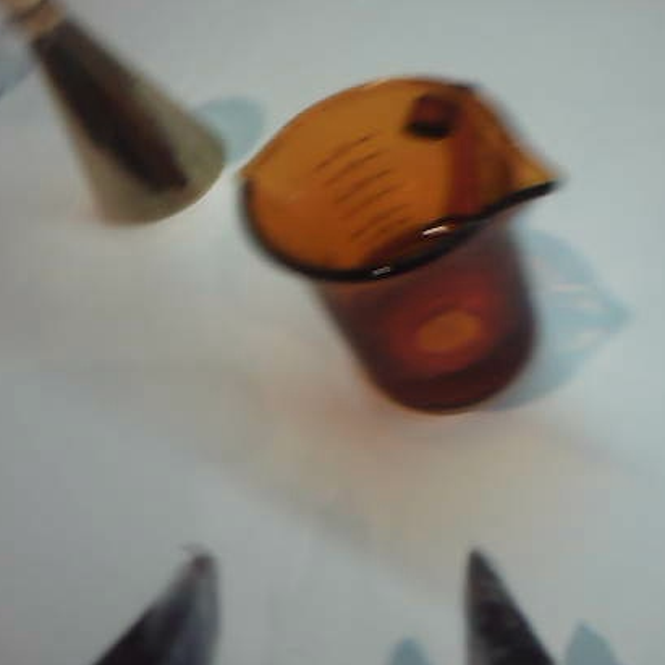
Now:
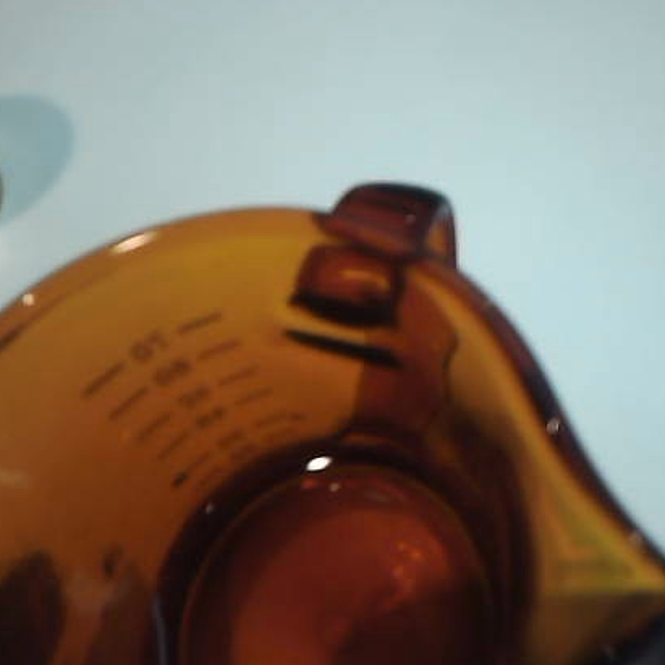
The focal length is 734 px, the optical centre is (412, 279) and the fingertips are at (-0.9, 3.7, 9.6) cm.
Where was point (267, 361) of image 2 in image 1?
[395, 165]
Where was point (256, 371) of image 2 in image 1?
[390, 171]
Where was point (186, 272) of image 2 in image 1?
[362, 115]
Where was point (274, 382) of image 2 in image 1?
[398, 181]
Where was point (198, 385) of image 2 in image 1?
[364, 176]
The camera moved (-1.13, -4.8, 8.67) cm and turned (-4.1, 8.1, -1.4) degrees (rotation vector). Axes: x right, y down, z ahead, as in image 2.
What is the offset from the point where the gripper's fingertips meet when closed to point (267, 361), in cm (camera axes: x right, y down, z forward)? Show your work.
Same point in image 1: (395, 165)
Lens distortion: small
Corrected for the turn = (395, 165) rotated by (4.1, -8.1, 1.4) degrees = (293, 107)
Disparity in y = 107 - 361 = -254 px
Pixels from centre = 107 - 279 = -172 px
Depth = (focal length * move down - pixels from centre * move ahead) / disparity = (734 * (-4.8) - (-172) * 8.67) / (-254) = (-3523.2 - (-1491.24)) / (-254) = -2031.96 / (-254) = 8.0 cm
Right of the camera = (x - centre x) * depth / focal length = (267 - 412) * 8.0 / 734 = -1.6 cm
Down from the camera = (y - centre y) * depth / focal length = (361 - 279) * 8.0 / 734 = 0.9 cm
From the fingertips = (right, down, depth) - fingertips = (-1.6, 0.9, 8.0) - (-0.9, 3.7, 9.6) = (-0.7, -2.8, -1.6) cm
Between the fingers? no
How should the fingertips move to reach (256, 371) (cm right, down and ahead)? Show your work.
Same point in image 1: (390, 171)
Lens distortion: small
Corrected for the turn = (390, 171) rotated by (4.1, -8.1, 1.4) degrees = (287, 113)
Disparity in y = 113 - 371 = -258 px
Pixels from centre = 113 - 279 = -166 px
Depth = (focal length * move down - pixels from centre * move ahead) / disparity = (734 * (-4.8) - (-166) * 8.67) / (-258) = (-3523.2 - (-1439.22)) / (-258) = -2083.98 / (-258) = 8.1 cm
Right of the camera = (x - centre x) * depth / focal length = (256 - 412) * 8.1 / 734 = -1.7 cm
Down from the camera = (y - centre y) * depth / focal length = (371 - 279) * 8.1 / 734 = 1.0 cm
From the fingertips = (right, down, depth) - fingertips = (-1.7, 1.0, 8.1) - (-0.9, 3.7, 9.6) = (-0.8, -2.7, -1.5) cm
Between the fingers? no
